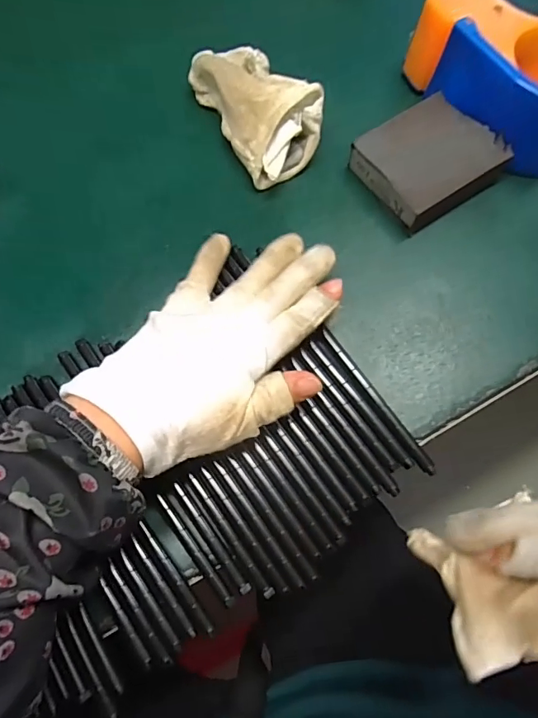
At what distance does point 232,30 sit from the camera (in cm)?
41.5

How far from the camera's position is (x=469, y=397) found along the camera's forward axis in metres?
0.291

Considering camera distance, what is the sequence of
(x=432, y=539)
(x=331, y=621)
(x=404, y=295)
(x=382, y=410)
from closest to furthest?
(x=432, y=539) < (x=382, y=410) < (x=404, y=295) < (x=331, y=621)

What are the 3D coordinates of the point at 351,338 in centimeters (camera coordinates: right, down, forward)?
(5.2, -1.3, 30.2)

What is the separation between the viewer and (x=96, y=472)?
20.0 cm

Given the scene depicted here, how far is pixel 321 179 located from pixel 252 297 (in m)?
0.116

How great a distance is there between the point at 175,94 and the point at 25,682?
0.366 meters

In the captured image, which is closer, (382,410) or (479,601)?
(479,601)

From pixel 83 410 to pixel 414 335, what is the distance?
0.655ft

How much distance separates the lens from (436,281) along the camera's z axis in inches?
12.45

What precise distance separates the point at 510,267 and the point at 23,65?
390 millimetres

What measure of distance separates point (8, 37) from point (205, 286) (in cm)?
31.0

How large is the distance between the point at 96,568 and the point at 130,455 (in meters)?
0.063

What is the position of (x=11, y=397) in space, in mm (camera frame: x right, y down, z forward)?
(-153, 23, 286)

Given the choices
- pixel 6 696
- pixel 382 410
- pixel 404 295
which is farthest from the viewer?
pixel 404 295

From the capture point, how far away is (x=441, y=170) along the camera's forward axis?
316mm

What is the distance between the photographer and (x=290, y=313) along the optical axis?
10.90 inches

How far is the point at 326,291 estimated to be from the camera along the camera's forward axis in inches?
11.12

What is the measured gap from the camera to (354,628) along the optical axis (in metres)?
0.434

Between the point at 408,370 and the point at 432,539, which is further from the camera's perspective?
the point at 408,370

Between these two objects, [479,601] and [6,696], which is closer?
[6,696]

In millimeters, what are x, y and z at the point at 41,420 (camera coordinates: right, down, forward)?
(-97, 26, 205)

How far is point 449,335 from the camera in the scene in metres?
0.304
